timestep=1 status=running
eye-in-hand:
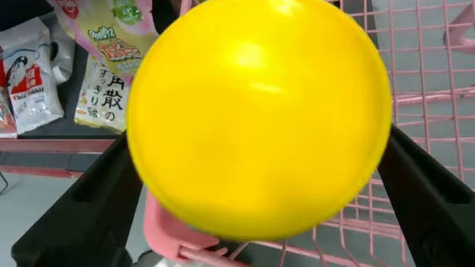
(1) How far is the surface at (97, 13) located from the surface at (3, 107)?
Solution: 45.7 cm
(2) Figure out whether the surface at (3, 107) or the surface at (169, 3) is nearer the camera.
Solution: the surface at (169, 3)
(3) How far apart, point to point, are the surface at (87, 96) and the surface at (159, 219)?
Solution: 42.2 cm
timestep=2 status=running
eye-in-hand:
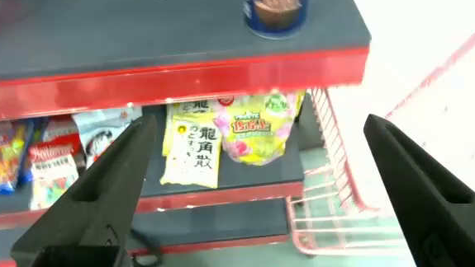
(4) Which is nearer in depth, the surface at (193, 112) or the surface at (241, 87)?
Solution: the surface at (241, 87)
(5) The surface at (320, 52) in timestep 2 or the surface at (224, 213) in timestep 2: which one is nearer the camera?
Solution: the surface at (320, 52) in timestep 2
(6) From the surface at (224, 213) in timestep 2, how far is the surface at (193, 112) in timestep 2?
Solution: 46.5 cm
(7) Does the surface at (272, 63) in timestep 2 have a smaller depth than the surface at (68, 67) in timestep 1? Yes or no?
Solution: yes
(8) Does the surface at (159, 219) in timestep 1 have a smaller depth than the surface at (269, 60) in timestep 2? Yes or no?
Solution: yes
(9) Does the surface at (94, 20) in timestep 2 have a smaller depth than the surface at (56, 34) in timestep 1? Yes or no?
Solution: yes
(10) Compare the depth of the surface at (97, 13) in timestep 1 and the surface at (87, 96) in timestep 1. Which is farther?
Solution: the surface at (87, 96) in timestep 1
